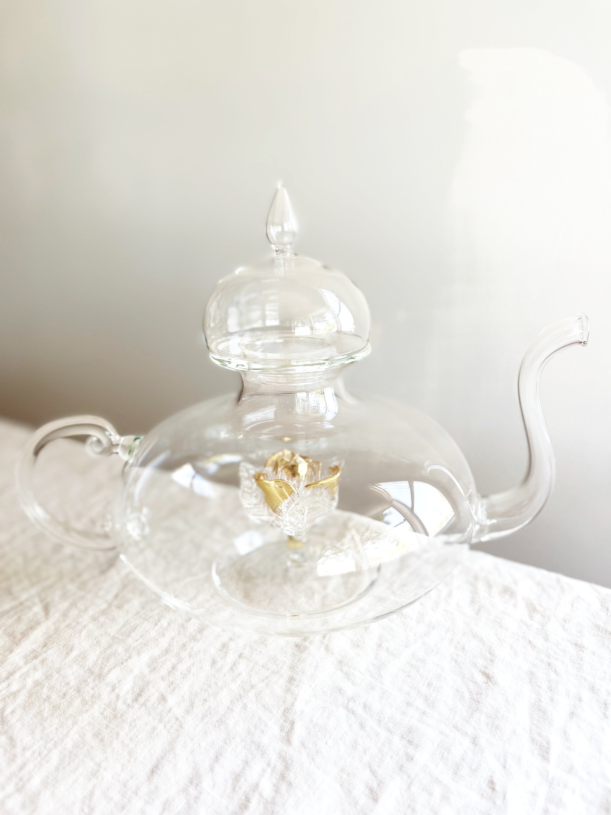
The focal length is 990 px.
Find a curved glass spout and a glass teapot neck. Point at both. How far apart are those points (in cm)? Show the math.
Curved glass spout: at (538, 437), depth ≈ 46.4 cm
Glass teapot neck: at (291, 403), depth ≈ 45.6 cm
Gap in the image plane ≈ 11.7 cm
Depth gap = 46.4 - 45.6 = 0.8 cm
Straight-line distance = √(gap in the image plane² + depth gap²) = √(11.7² + 0.8²) = 11.7 cm
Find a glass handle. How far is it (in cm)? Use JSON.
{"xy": [95, 447], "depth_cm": 49.6}
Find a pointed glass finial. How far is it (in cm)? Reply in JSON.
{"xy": [281, 222], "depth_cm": 46.3}
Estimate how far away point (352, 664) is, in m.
0.434
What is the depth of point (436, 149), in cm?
53.8
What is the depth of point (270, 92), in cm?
58.0
